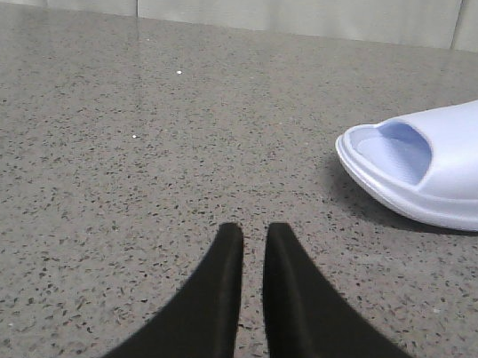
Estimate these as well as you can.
(1) Could you estimate how far the slipper at 456,167 is from the camera?
Solution: Somewhere near 245 mm.
(2) Looking at the image, is the slipper at 456,167 situated on the gripper's left or right?
Solution: Right for the slipper at 456,167.
